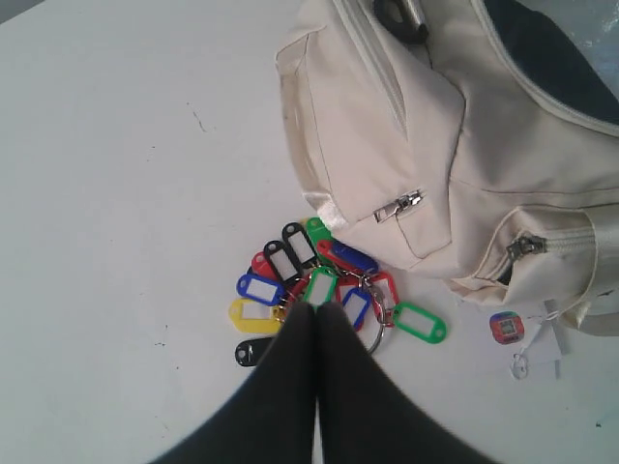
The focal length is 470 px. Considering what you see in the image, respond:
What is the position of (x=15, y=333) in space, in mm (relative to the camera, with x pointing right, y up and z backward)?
(-272, -115, -448)

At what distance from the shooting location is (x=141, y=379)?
1.373ft

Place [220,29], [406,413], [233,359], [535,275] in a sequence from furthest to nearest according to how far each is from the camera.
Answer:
[220,29] > [233,359] > [535,275] > [406,413]

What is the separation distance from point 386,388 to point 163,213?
42.4cm

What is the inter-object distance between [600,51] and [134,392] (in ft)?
1.548

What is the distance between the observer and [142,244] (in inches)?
18.28

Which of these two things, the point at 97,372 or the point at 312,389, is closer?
the point at 312,389

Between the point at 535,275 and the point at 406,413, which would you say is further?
the point at 535,275

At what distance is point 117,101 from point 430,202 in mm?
398

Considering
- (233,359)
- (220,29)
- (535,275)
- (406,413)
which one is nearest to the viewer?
(406,413)

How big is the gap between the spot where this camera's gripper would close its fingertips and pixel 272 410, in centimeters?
4.8

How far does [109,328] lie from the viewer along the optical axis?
43.8 cm

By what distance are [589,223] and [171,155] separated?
38.7 centimetres

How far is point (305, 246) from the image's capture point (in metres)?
0.437

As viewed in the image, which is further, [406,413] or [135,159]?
[135,159]

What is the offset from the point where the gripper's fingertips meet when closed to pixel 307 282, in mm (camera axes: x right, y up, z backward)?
(-2, -32, -300)

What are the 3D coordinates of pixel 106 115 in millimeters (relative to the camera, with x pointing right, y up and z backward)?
(-219, 104, -523)

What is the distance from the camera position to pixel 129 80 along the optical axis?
536 millimetres

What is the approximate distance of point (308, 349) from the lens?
3.61 inches

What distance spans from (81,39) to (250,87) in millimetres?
222

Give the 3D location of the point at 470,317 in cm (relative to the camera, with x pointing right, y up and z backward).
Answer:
(13.7, -9.0, -40.2)

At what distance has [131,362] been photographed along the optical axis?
425 mm

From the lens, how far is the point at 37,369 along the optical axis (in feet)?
1.421

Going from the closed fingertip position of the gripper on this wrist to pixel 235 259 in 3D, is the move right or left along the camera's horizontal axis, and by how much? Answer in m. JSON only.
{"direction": "left", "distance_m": 0.069}

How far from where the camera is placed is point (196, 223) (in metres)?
0.465

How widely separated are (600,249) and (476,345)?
188mm

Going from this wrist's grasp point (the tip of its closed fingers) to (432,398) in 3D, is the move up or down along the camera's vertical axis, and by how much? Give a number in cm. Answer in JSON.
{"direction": "down", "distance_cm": 11.9}
